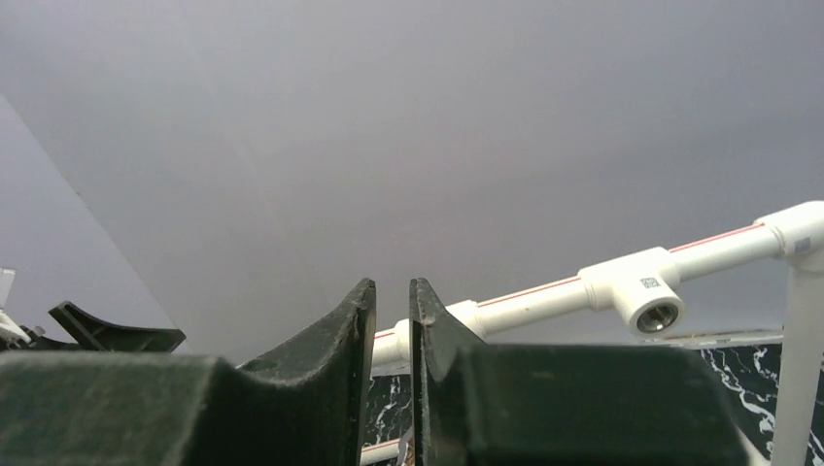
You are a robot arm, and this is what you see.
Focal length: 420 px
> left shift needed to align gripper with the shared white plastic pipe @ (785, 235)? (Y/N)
N
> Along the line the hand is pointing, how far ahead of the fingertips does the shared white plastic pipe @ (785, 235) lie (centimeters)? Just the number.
10.1
